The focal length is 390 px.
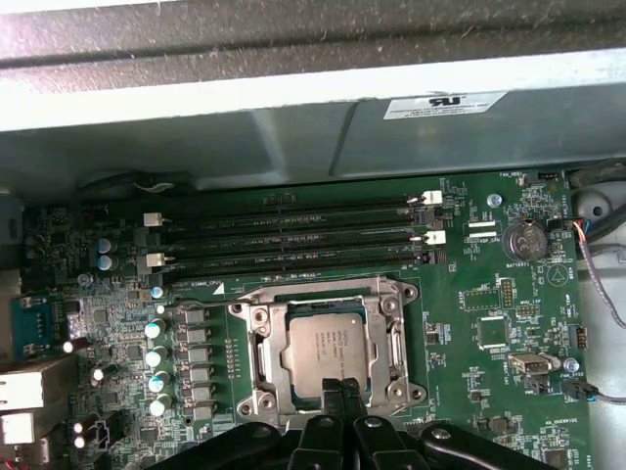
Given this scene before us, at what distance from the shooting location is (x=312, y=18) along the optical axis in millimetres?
62

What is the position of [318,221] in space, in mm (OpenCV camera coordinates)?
(3, -10, 211)

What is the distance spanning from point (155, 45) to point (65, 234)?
0.616 feet

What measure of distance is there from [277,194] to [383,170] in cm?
5.8

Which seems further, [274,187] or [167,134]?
[274,187]

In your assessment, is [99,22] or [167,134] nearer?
[99,22]

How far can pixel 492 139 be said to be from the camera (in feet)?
0.489

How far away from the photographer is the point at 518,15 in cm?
6.3

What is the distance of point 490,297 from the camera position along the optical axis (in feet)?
0.701

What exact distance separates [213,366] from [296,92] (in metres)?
0.181

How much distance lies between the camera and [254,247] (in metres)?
0.210

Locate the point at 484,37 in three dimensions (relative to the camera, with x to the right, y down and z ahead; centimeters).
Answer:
(2.9, -3.4, 6.4)

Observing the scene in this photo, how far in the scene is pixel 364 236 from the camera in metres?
0.210

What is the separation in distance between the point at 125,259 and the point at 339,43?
0.187 meters

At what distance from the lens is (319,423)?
0.348 feet

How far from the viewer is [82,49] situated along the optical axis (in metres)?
0.062

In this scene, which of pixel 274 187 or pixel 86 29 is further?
pixel 274 187

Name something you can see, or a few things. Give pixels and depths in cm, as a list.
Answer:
- green board (489, 293): 21.4 cm
- cpu cover (265, 346): 20.3 cm
